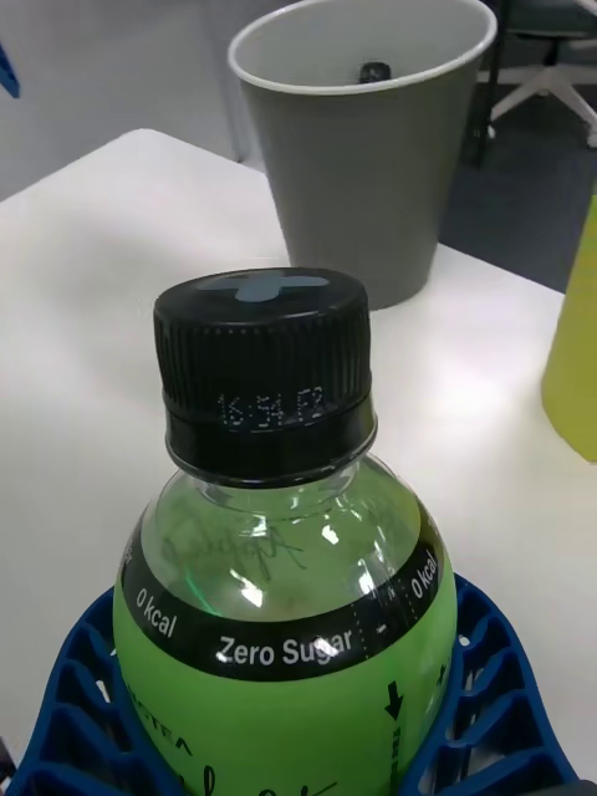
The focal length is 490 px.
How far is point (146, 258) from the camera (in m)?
0.625
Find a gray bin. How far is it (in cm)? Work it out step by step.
Pixel: (372, 183)
Opposite edges: (249, 105), (455, 161)
Apparent span = √((455 − 249)² + (161 − 105)²) = 213 px
True span ≈ 17.7 cm
Depth = focal length × true span / apparent span = 490 × 17.7 / 213 = 40.7 cm
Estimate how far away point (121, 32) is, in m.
1.517
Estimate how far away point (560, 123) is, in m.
2.027
